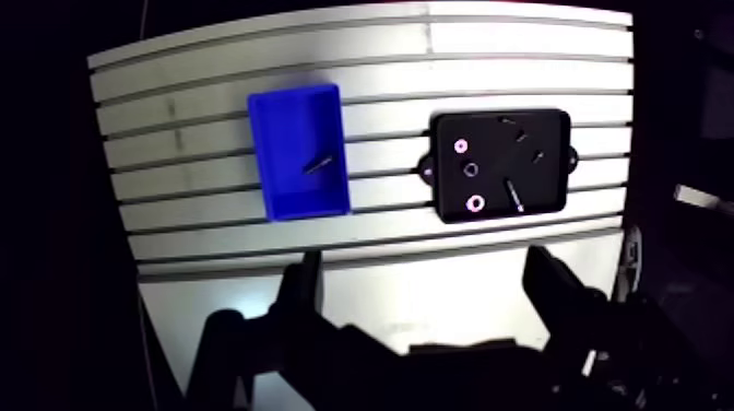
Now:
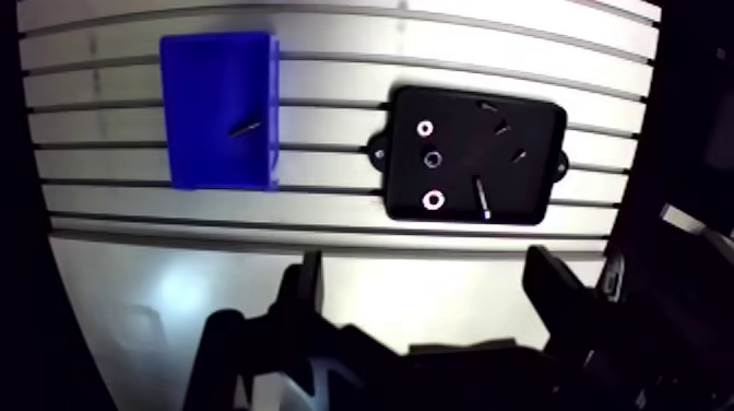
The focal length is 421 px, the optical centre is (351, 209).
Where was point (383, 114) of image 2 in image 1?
[427, 139]
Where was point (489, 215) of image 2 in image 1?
[522, 209]
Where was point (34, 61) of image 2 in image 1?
[112, 127]
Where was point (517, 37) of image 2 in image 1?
[521, 61]
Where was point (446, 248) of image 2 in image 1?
[491, 243]
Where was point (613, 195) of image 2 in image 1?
[619, 176]
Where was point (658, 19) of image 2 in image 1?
[630, 23]
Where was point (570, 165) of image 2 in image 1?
[579, 157]
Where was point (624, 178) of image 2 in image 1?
[626, 161]
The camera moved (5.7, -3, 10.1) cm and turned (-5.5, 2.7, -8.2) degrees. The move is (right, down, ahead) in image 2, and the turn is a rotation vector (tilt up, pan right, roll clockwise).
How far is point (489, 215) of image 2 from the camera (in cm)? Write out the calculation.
In image 1: (522, 209)
Lens distortion: too large to triangulate
Depth by eye ≈ 47.7 cm
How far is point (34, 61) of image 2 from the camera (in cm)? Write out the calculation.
In image 1: (112, 127)
Lens distortion: too large to triangulate
Depth by eye ≈ 38.8 cm
